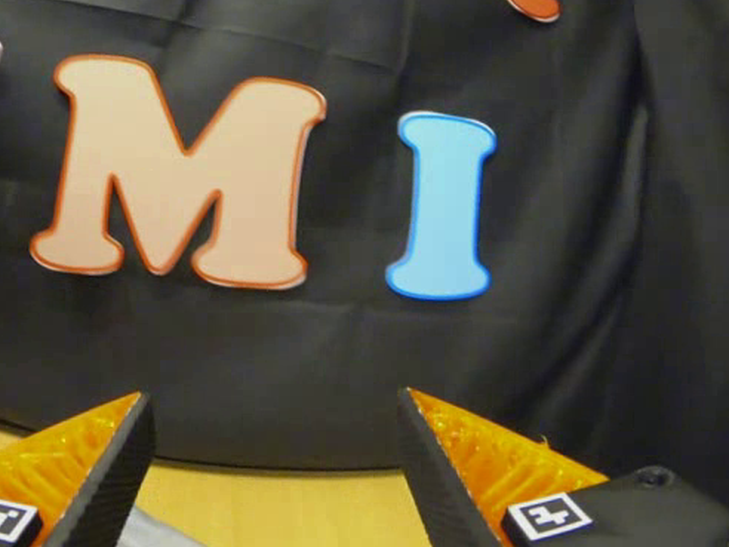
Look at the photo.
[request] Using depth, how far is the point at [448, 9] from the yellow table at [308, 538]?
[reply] I get 93.8 cm.
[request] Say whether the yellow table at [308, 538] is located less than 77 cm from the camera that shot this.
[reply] Yes
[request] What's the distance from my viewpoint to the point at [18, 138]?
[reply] 48.3 cm from the camera.
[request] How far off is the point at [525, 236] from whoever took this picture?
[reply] Approximately 78.1 cm.
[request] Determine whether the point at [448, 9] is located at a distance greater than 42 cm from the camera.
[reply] Yes
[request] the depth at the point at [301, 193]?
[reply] Somewhere near 65.5 cm.
